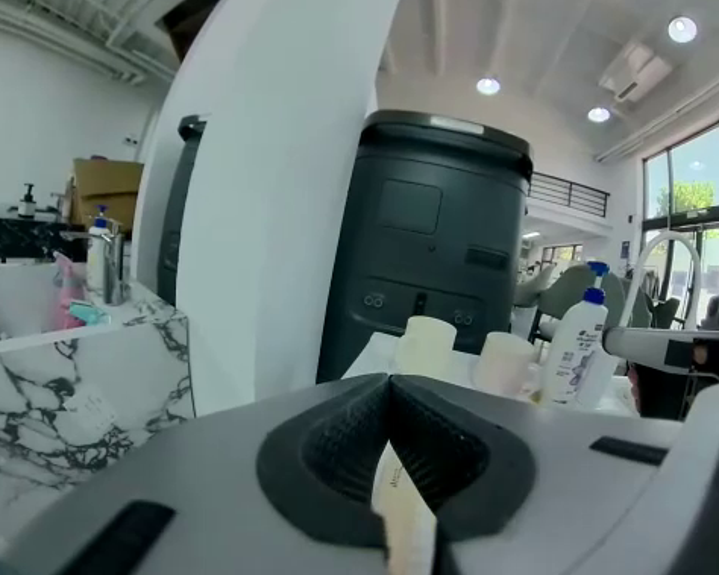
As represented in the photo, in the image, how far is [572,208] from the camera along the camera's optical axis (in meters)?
4.443

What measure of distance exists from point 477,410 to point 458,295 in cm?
51.3

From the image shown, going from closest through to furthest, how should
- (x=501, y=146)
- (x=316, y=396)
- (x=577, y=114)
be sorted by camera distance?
(x=316, y=396), (x=501, y=146), (x=577, y=114)

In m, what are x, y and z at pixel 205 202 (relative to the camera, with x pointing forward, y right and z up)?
(0.333, -0.259, 0.134)

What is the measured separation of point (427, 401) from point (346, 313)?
0.518m

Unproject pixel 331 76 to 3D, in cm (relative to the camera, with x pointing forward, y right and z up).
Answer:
(30.9, -6.1, 36.9)

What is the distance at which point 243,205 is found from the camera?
1.015 ft

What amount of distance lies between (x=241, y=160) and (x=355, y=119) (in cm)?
28.2

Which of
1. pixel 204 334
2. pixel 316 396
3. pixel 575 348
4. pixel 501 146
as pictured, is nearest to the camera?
pixel 316 396

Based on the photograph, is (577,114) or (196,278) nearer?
(196,278)

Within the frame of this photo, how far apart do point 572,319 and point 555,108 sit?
746.0 cm

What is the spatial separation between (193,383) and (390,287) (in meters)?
0.481

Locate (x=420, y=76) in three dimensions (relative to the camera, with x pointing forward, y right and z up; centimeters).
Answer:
(460.6, 155.7, 578.5)

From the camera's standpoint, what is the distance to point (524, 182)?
19.65 inches

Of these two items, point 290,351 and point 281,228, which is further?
point 290,351

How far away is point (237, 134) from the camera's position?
0.303m

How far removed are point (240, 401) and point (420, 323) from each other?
33.6cm

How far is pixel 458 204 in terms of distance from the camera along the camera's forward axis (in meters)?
0.507

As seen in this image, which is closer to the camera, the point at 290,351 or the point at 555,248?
the point at 290,351

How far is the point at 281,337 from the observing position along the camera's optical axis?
0.395 meters

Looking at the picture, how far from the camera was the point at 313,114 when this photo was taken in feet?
1.015

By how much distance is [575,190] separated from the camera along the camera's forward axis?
4.344 m

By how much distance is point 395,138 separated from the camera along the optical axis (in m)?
0.514
